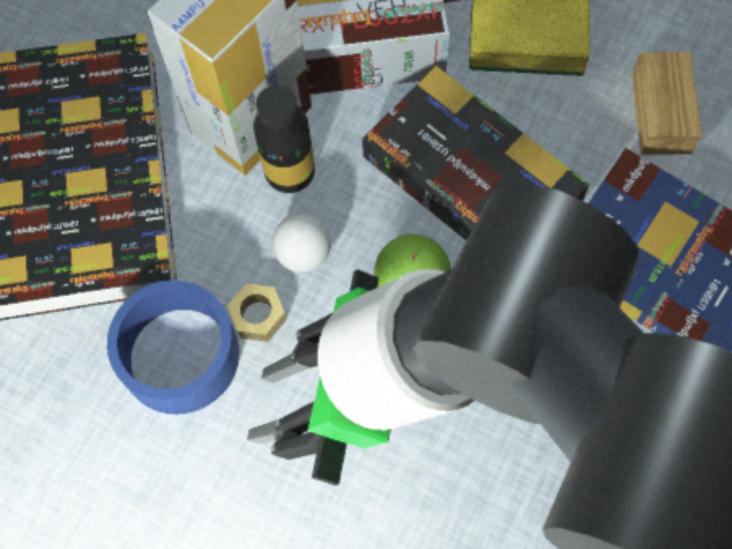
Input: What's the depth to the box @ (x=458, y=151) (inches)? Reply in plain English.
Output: 35 inches.
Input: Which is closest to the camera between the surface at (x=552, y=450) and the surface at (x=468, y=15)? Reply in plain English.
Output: Going with the surface at (x=552, y=450).
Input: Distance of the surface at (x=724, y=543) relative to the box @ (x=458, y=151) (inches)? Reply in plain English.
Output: Estimated: 21 inches.
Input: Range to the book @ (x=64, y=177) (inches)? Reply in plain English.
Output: Maybe 36 inches.
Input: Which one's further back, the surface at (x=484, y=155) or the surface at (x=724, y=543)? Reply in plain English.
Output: The surface at (x=484, y=155) lies farther out.
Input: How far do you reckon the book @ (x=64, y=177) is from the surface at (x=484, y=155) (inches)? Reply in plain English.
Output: 13 inches or so.
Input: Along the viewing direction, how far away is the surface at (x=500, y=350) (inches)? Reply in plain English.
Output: 18 inches.
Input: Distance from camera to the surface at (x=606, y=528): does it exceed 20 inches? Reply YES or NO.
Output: NO
